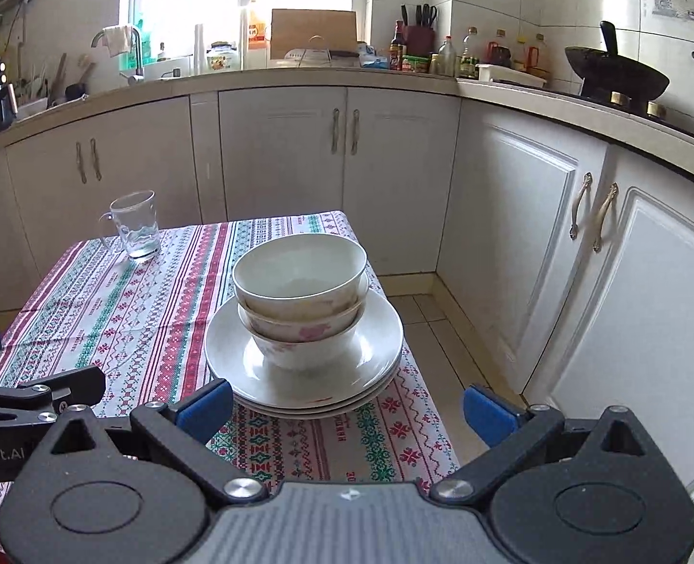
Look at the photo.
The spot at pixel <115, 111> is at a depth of 828 mm.
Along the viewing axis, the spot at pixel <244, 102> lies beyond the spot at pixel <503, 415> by 826 mm.
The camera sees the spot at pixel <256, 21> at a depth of 1157 mm.
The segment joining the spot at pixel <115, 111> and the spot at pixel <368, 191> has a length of 865 mm.
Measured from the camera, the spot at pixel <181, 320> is 396 mm away.
